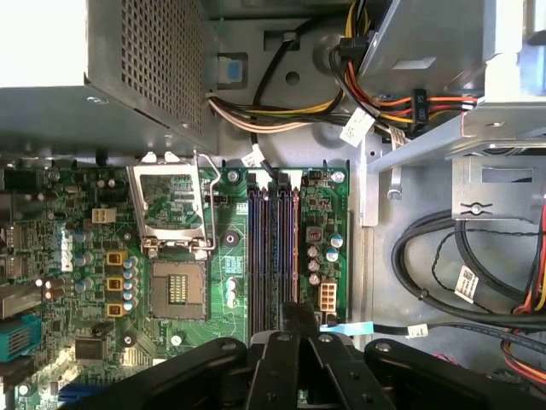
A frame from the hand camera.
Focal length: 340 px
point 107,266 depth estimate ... 24 centimeters
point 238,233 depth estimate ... 23 centimeters
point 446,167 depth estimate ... 23 centimeters
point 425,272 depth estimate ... 24 centimeters
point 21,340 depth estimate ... 23 centimeters
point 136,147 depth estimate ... 20 centimeters
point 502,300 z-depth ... 23 centimeters
